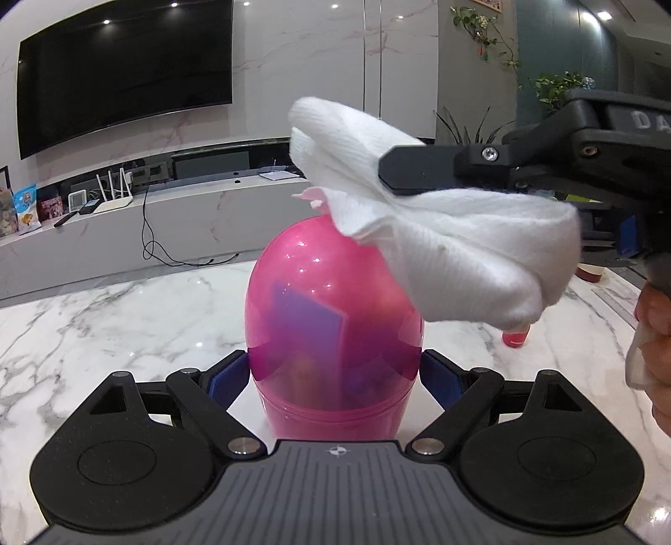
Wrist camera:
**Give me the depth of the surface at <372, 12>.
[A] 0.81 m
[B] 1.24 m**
[B] 1.24 m

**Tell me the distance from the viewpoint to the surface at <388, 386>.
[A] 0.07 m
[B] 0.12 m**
[B] 0.12 m

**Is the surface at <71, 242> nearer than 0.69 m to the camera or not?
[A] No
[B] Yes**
[A] No

